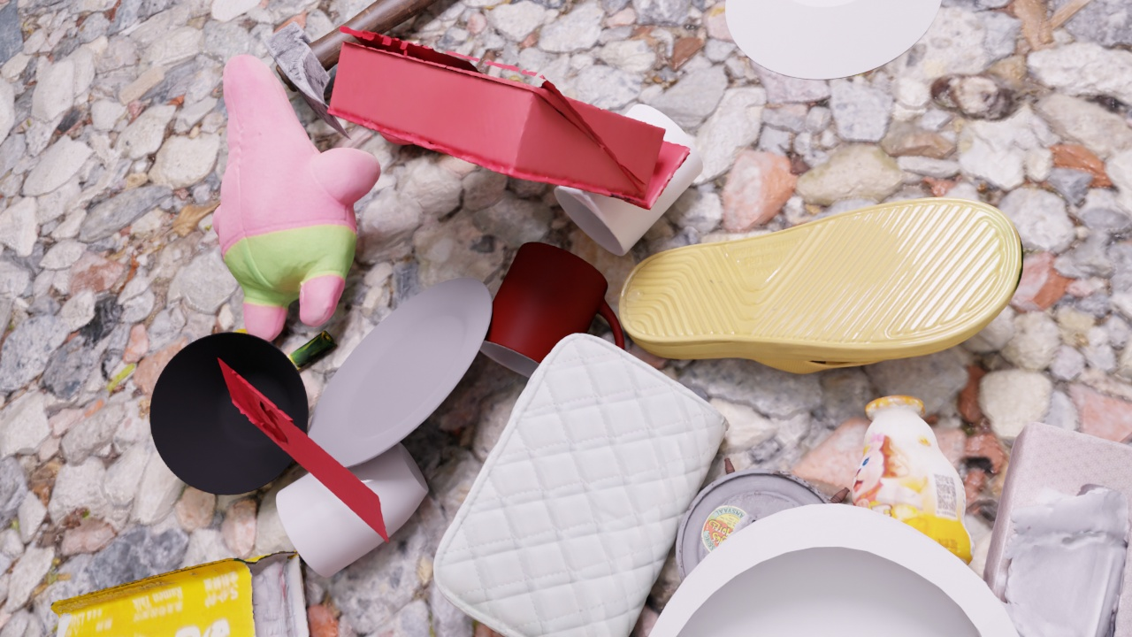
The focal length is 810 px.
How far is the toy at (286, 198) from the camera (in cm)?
68.0
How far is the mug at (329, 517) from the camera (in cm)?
60.0
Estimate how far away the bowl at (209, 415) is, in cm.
64.4
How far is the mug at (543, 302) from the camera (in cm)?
60.1
